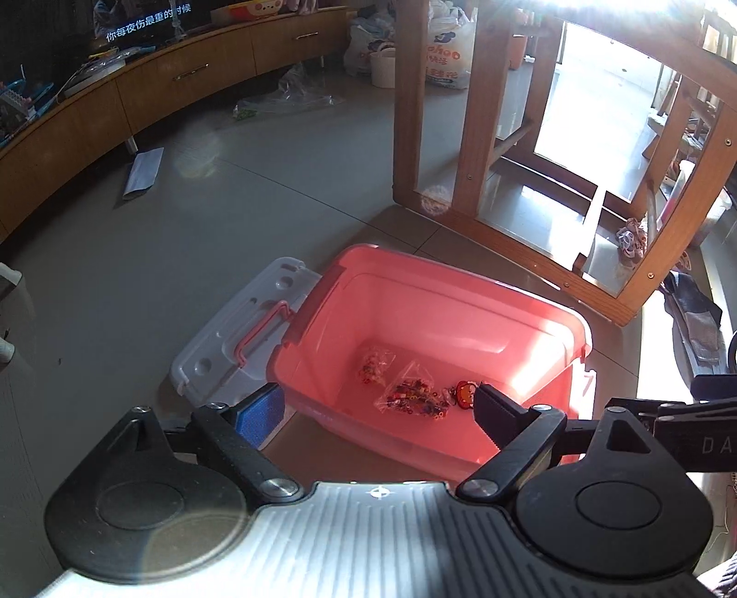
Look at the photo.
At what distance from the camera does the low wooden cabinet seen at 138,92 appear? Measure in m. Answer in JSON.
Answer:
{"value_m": 0.696}
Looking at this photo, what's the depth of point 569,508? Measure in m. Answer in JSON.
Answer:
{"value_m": 0.049}
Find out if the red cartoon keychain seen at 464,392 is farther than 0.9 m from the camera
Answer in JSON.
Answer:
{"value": false}
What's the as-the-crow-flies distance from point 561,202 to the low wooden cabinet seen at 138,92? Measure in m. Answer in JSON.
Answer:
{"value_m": 1.233}
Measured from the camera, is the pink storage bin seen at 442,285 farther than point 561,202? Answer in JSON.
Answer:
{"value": false}
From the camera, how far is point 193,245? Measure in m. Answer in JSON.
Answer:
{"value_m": 0.598}
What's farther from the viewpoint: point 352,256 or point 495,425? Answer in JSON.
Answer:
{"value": "point 352,256"}
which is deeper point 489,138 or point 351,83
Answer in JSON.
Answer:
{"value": "point 351,83"}
